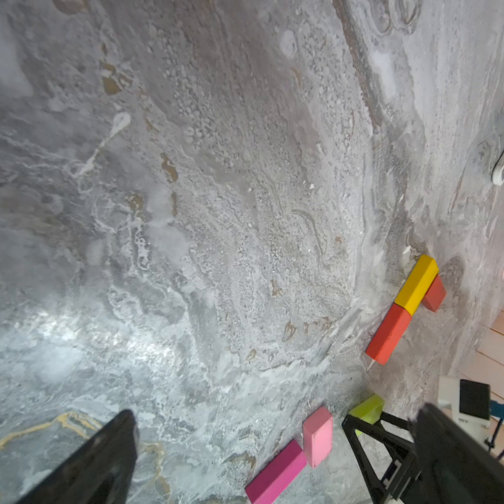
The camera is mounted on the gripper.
How far from the tips of my gripper is the red brick at (x=389, y=334) (cm)?
roughly 23.6 cm
